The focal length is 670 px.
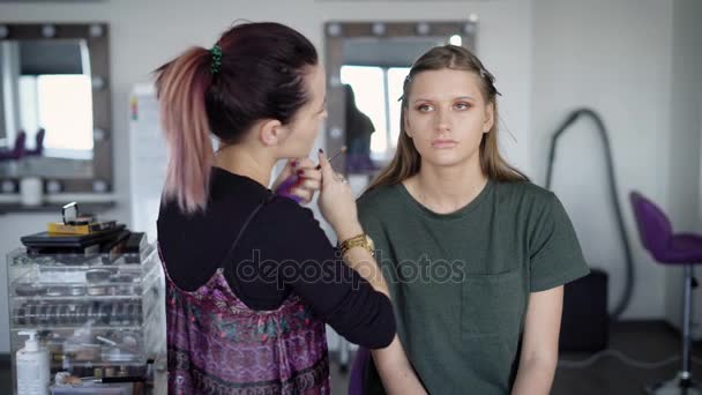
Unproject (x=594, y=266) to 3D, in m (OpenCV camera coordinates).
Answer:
(1.55, 0.44, 4.30)

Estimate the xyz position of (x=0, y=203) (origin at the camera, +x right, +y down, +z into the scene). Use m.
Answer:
(-1.90, 0.03, 3.64)

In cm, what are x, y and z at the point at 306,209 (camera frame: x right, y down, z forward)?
(-7, 2, 103)

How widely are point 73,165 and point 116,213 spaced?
0.34 meters

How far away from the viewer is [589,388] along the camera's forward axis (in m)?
3.38

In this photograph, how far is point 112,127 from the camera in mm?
3658

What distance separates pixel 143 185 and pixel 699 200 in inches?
122

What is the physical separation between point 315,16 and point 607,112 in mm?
1930

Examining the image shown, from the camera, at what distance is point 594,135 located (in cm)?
420

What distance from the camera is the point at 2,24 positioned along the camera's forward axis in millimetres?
3539

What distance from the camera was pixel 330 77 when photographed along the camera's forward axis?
3.70 metres

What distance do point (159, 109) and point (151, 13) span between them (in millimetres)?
2815

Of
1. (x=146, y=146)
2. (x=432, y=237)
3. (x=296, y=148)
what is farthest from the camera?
(x=146, y=146)

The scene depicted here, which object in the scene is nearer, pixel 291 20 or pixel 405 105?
pixel 405 105

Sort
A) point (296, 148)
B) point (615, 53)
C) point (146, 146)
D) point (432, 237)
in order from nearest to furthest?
1. point (296, 148)
2. point (432, 237)
3. point (146, 146)
4. point (615, 53)

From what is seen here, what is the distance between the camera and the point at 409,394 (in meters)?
1.38

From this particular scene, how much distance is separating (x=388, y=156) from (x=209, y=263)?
9.11ft

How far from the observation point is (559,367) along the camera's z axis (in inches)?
144

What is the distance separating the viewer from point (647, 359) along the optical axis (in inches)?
148

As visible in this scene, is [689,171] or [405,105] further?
[689,171]

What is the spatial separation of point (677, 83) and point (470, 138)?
3291 millimetres

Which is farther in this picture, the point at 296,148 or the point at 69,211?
the point at 69,211

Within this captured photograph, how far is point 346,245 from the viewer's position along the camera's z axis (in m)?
1.17
